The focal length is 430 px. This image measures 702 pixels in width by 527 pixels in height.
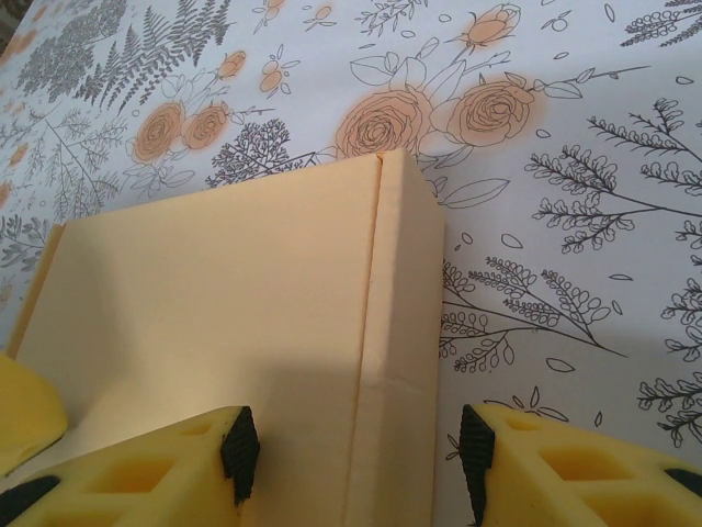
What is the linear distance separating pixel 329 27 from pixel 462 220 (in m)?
0.128

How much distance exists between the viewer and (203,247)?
0.403 ft

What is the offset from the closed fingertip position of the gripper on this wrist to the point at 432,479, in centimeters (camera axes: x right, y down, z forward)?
(1.9, 2.0, 1.6)

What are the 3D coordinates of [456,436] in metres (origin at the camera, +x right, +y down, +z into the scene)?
(0.027, 0.046, 0.113)

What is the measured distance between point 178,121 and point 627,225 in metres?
0.223

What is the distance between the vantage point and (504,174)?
0.439 ft

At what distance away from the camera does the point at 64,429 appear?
118mm

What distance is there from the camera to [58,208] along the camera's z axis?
0.268 meters

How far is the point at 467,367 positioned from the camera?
0.388 ft

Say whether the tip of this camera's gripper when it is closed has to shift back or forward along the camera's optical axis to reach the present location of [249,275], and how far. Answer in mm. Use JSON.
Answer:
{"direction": "forward", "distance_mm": 17}

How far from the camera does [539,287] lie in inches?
4.60

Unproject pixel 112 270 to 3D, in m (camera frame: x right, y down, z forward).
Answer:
(-0.080, 0.002, 0.141)

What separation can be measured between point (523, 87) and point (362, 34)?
0.084 m

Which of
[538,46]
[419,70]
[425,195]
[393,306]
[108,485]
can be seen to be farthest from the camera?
[419,70]

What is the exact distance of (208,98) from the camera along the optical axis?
23.1 cm

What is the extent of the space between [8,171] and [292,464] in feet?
1.217

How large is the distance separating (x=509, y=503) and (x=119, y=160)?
10.51 inches

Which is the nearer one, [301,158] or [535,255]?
[535,255]

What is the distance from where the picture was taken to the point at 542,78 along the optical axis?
0.140m

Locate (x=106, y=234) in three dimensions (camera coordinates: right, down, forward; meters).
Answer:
(-0.087, -0.010, 0.149)

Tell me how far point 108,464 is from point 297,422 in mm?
36

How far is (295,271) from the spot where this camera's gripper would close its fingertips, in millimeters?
38

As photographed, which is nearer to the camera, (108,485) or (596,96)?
(108,485)

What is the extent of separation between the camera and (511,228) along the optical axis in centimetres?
12.6

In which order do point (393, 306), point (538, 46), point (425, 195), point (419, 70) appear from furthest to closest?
point (419, 70) → point (538, 46) → point (425, 195) → point (393, 306)

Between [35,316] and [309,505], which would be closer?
[309,505]

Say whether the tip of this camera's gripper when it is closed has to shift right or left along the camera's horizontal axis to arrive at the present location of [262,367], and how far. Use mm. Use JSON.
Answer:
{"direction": "left", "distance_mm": 22}
